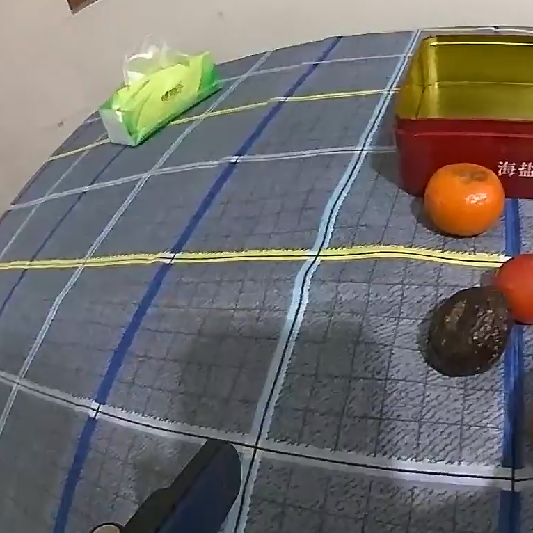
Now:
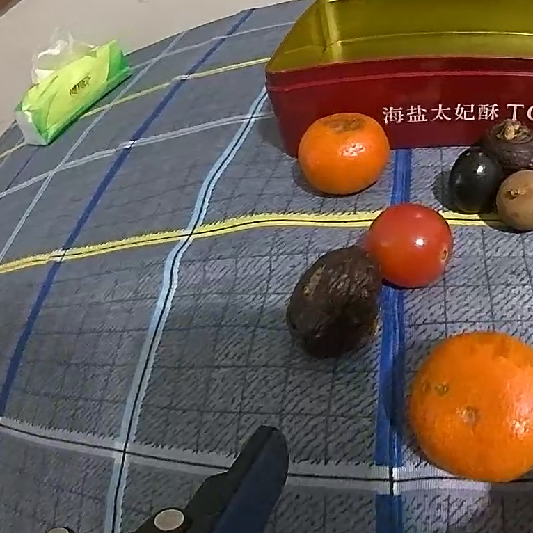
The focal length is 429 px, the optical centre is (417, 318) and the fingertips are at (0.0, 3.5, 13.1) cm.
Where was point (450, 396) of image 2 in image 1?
out of view
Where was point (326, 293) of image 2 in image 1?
[473, 325]
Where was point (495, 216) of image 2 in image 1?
out of view
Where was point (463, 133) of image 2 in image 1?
out of view
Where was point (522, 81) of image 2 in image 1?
out of view
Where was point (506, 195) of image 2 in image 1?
out of view
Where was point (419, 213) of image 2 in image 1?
out of view
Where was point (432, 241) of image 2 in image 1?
out of view
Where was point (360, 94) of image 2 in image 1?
[477, 147]
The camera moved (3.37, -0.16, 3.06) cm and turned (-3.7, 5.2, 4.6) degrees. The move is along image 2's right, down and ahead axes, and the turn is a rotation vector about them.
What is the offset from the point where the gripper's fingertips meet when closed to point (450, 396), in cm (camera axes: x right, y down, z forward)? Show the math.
In image 1: out of view, so can't triangulate
Depth by eye ≈ 10.5 cm
Right of the camera = (x − centre x) × depth ÷ focal length = (450 − 417) × 10.5 ÷ 429 = 0.8 cm
Down from the camera = (y − centre y) × depth ÷ focal length = (396 − 318) × 10.5 ÷ 429 = 1.9 cm
Offset = (right, down, depth) − fingertips = (0.8, 1.9, 10.5) − (0.0, 3.5, 13.1) = (0.8, -1.6, -2.6) cm
Between the fingers? no
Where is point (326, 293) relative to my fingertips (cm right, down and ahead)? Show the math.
In image 1: (473, 325)
Lens distortion: small
Corrected for the turn = (473, 325) rotated by (3.7, -5.2, -4.6) degrees = (433, 294)
Disparity in x = 433 − 326 = 107 px
Pixels from centre = 433 − 417 = 16 px
Depth = (focal length × move right − pixels from centre × move ahead) ÷ disparity = (429 × 3.37 − 16 × 3.06) ÷ 107 = (1445.73 − 48.96) ÷ 107 = 1396.77 ÷ 107 = 13.1 cm
Right of the camera = (x − centre x) × depth ÷ focal length = (326 − 417) × 13.1 ÷ 429 = -2.8 cm
Down from the camera = (y − centre y) × depth ÷ focal length = (293 − 318) × 13.1 ÷ 429 = -0.8 cm
Offset = (right, down, depth) − fingertips = (-2.8, -0.8, 13.1) − (0.0, 3.5, 13.1) = (-2.8, -4.3, 0.0) cm
Between the fingers? no
